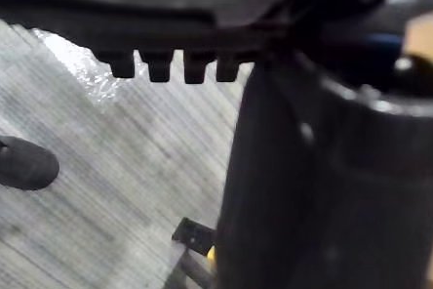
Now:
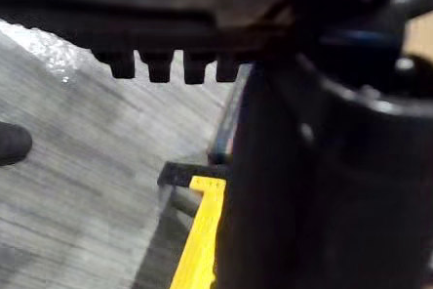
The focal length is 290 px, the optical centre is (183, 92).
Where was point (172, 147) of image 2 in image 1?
[193, 203]
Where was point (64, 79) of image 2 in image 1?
[102, 111]
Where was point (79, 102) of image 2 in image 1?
[111, 136]
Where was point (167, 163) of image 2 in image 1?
[184, 219]
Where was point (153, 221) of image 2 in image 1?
[159, 282]
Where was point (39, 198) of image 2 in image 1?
[51, 232]
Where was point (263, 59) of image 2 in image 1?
on the gripper
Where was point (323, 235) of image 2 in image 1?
on the gripper
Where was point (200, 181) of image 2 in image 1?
hidden
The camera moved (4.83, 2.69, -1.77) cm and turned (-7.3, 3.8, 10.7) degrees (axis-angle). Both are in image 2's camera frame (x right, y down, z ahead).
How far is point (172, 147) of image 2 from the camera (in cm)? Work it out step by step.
Match in image 1: (193, 203)
Lens distortion: small
With the camera's turn undone = (193, 203) rotated by (7.3, -3.8, -10.7) degrees = (190, 161)
Parallax in x = 190 − 172 = 18 px
Pixels from centre = 190 − 183 = 7 px
Depth = (focal length × move right − pixels from centre × move ahead) ÷ parallax = (290 × 4.83 − 7 × (-1.77)) ÷ 18 = (1400.7 − (-12.39)) ÷ 18 = 1413.09 ÷ 18 = 78.5 cm
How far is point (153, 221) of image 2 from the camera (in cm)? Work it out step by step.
Match in image 1: (159, 282)
Lens distortion: small
With the camera's turn undone = (159, 282) rotated by (7.3, -3.8, -10.7) degrees = (172, 236)
Parallax in x = 172 − 153 = 19 px
Pixels from centre = 172 − 183 = -11 px
Depth = (focal length × move right − pixels from centre × move ahead) ÷ parallax = (290 × 4.83 − (-11) × (-1.77)) ÷ 19 = (1400.7 − 19.47) ÷ 19 = 1381.23 ÷ 19 = 72.7 cm
